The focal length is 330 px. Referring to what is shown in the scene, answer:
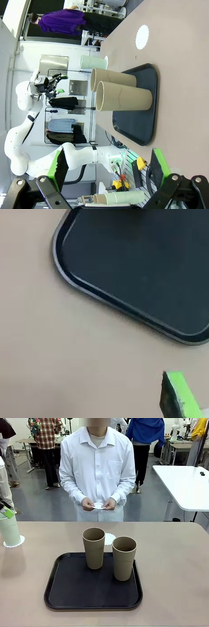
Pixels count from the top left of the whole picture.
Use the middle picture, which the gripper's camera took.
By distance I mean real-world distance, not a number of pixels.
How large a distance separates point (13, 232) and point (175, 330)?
245 millimetres

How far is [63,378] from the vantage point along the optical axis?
38.9 centimetres

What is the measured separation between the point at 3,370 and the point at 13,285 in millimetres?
103

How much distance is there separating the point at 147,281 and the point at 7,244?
0.187 meters

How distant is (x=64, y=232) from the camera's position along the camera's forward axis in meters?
0.403

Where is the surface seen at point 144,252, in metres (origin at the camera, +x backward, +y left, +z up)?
(-0.436, -0.054, 0.081)

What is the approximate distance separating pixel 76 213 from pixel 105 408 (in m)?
0.252

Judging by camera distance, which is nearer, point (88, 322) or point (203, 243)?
point (88, 322)

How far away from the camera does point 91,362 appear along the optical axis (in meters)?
0.401

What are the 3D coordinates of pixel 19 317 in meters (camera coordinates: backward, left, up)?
(-0.381, 0.101, -0.005)

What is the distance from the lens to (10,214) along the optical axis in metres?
0.392

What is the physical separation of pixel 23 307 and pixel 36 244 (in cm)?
8.1

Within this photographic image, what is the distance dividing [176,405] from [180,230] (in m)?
0.378

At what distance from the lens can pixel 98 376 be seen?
40.1 cm

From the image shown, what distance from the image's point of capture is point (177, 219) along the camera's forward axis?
458 mm

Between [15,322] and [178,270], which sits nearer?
[15,322]

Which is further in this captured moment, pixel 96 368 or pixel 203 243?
pixel 203 243

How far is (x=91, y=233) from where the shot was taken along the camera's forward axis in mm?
416

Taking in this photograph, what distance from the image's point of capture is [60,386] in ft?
1.267

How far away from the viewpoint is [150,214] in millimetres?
447

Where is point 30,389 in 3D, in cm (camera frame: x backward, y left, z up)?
(-37.6, 8.6, -9.1)
